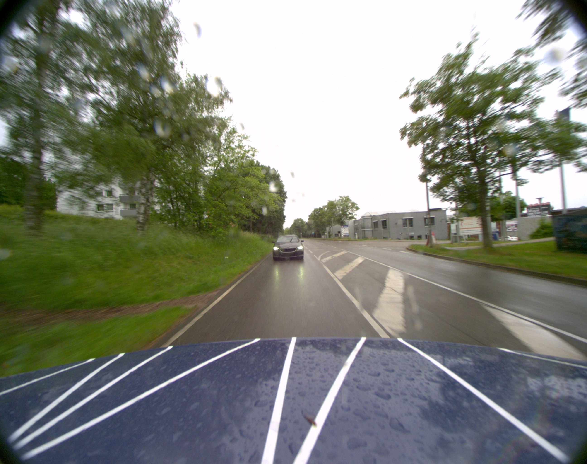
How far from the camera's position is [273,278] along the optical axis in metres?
7.92

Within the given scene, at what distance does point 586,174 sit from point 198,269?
53.0 feet

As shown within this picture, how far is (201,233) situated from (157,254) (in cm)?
853

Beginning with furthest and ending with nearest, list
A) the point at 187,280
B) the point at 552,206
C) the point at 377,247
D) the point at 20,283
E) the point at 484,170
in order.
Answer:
1. the point at 552,206
2. the point at 377,247
3. the point at 484,170
4. the point at 187,280
5. the point at 20,283

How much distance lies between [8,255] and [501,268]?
1418cm

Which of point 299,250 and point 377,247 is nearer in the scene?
point 299,250

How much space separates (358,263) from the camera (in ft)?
33.2

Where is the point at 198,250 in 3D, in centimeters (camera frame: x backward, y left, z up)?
(-1245, 583, -98)

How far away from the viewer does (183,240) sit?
12.2m

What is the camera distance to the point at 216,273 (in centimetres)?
834

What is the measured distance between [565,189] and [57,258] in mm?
25410

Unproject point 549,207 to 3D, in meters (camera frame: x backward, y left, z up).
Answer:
(-55.28, -68.22, 7.26)

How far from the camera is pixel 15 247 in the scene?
4.92 metres

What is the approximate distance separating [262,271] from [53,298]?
20.3 feet

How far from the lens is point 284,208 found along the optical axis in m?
47.4

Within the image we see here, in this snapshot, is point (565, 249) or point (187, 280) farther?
point (565, 249)

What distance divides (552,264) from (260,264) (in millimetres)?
11596

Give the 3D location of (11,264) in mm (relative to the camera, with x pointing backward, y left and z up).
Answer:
(-4468, 6137, -664)

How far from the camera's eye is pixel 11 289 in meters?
4.18

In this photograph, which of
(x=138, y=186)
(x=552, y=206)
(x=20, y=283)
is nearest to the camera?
(x=20, y=283)

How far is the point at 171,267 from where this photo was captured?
8.42m

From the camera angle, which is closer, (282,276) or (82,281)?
(82,281)

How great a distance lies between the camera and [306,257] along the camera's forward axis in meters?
13.3
